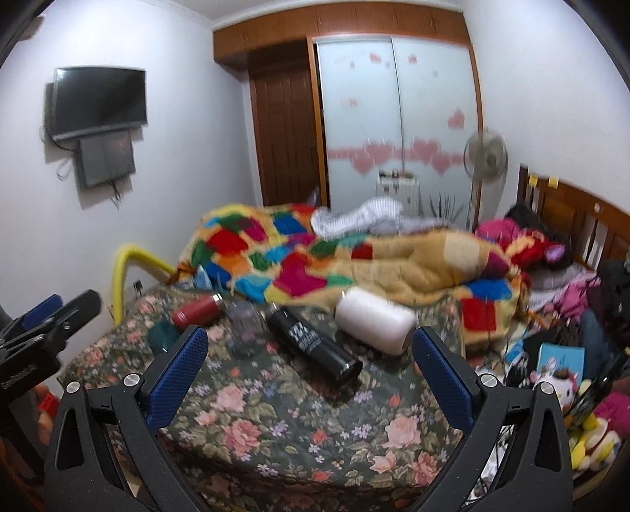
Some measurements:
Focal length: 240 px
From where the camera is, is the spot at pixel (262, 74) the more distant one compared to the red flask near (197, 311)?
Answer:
Yes.
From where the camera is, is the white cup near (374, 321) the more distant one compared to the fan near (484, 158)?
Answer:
No.
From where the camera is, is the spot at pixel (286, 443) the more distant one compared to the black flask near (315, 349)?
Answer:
No.
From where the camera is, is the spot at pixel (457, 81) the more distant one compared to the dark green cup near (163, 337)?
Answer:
Yes.
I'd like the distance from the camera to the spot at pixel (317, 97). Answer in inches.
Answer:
About 72.0 in.
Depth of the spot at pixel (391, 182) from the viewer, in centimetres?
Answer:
About 175.9 cm.
